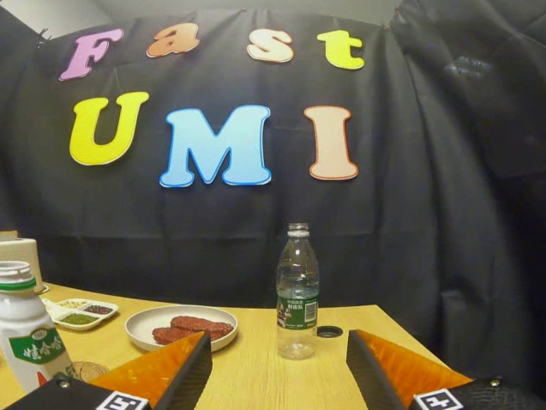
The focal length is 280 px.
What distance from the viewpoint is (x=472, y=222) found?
0.576m

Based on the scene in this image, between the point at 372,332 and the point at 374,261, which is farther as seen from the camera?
the point at 374,261

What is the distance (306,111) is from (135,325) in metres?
0.810

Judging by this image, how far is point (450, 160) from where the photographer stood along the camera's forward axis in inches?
25.80

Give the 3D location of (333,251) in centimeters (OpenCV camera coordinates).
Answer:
(17.7, 15.5, 79.4)

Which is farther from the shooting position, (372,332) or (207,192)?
(207,192)

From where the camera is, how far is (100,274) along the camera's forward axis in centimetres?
75.2

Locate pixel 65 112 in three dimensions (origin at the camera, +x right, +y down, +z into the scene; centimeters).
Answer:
(-80.8, -43.3, 82.0)

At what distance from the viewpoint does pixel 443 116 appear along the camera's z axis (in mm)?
684

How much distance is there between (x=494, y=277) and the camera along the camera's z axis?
504 millimetres

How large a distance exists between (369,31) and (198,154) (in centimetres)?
92.8

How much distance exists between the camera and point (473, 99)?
0.560 metres

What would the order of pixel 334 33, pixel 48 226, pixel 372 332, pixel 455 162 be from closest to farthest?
pixel 372 332
pixel 455 162
pixel 48 226
pixel 334 33

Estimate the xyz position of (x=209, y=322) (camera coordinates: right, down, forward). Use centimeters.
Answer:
(-11.8, 24.2, 46.3)

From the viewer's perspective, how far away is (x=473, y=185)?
23.01 inches

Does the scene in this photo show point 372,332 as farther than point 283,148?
No

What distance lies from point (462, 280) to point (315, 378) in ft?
1.711

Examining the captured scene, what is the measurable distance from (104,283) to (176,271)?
0.865 ft

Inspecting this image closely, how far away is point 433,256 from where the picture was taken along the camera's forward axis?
0.690m

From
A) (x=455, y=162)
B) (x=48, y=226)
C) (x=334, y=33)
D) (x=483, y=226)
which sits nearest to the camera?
(x=483, y=226)

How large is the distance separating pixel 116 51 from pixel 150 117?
47.8cm

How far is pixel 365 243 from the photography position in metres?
0.801

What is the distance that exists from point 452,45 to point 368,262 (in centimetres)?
83.8
